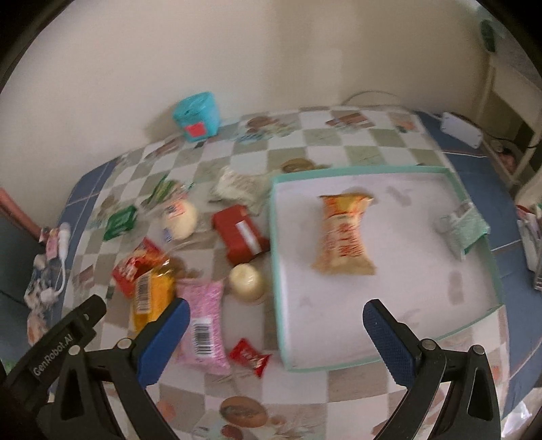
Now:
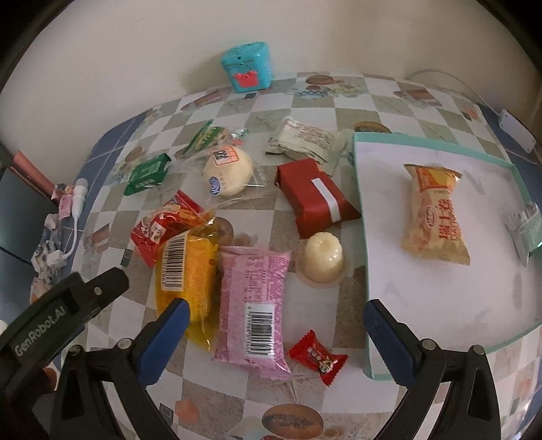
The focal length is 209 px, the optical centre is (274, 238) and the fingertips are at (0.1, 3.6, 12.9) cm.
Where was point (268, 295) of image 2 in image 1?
[205, 312]
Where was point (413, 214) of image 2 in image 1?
[320, 239]
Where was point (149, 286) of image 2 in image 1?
[129, 313]
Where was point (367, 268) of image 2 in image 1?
[280, 288]
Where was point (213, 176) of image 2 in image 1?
[166, 227]
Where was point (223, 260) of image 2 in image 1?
[177, 289]
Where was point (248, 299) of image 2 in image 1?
[192, 315]
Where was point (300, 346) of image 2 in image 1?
[237, 349]
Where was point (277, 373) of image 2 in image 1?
[220, 369]
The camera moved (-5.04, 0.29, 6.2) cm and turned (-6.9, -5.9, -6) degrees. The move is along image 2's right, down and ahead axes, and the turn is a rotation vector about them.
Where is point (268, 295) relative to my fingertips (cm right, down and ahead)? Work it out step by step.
In image 1: (205, 312)
Lens distortion: too large to triangulate
Depth ≈ 14.4 cm
Right of the camera ≈ -0.5 cm
Down from the camera ≈ 4.1 cm
Offset = (right, down, depth) - fingertips = (-0.5, 4.1, 14.4) - (0.1, 3.6, 12.9) = (-0.6, 0.5, 1.5) cm
Between the fingers? maybe
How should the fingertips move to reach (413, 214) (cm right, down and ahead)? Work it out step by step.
In image 1: (320, 239)
Lens distortion: too large to triangulate
Depth ≈ 15.7 cm
Right of the camera ≈ 12.5 cm
Down from the camera ≈ -2.2 cm
Offset = (right, down, depth) - fingertips = (12.5, -2.2, 15.7) - (0.1, 3.6, 12.9) = (12.4, -5.8, 2.8) cm
Between the fingers? no
